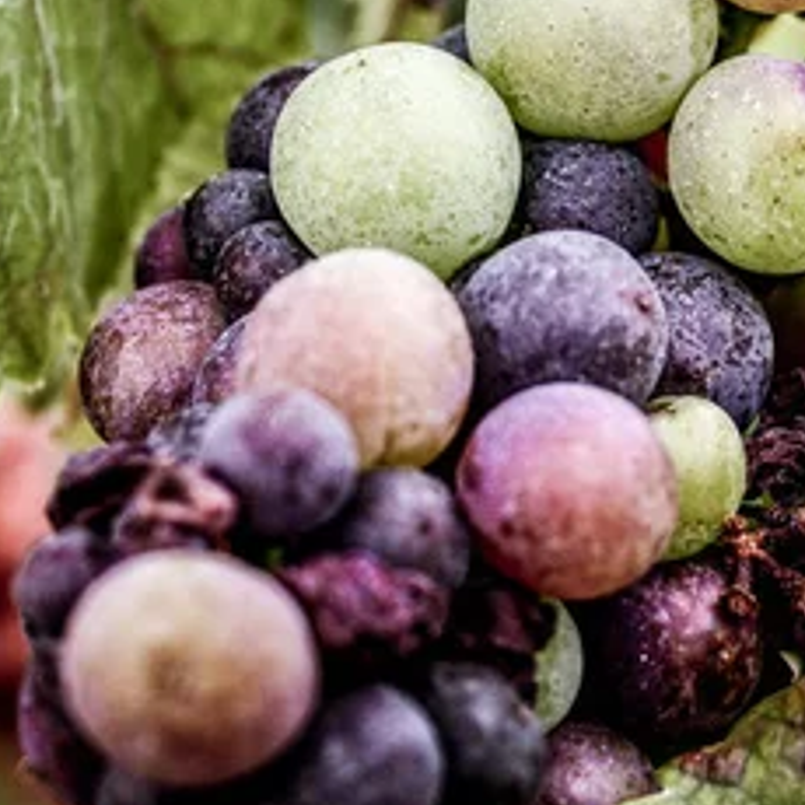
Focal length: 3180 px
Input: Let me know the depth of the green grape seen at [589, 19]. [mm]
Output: It's roughly 187 mm from the lens.
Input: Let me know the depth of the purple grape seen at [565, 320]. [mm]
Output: It's roughly 175 mm from the lens.
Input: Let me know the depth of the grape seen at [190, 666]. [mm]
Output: It's roughly 154 mm from the lens.
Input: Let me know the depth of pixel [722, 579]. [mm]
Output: It's roughly 183 mm from the lens.
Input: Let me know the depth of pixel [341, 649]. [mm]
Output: It's roughly 160 mm from the lens.
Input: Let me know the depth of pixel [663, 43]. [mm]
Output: It's roughly 189 mm from the lens.
